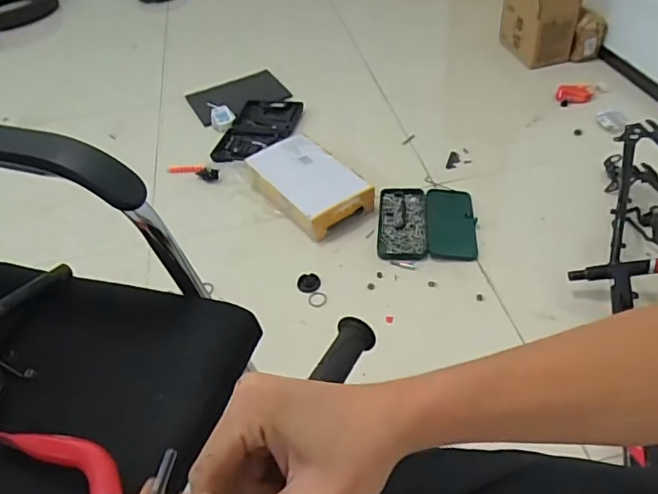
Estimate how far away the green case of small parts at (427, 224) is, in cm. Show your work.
Endpoints: (378, 223), (476, 223)
Actual size ≈ 25.5 cm
Size in pixels = 476 − 378 = 98 px
Focal length ≈ 520 px
Distance = focal length × actual size / size in pixels = 520 × 25.5 / 98 = 135.3 cm
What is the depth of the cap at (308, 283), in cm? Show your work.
Endpoints: (296, 283), (320, 283)
Actual size ≈ 5.8 cm
Size in pixels = 320 − 296 = 24 px
Distance = focal length × actual size / size in pixels = 520 × 5.8 / 24 = 125.7 cm
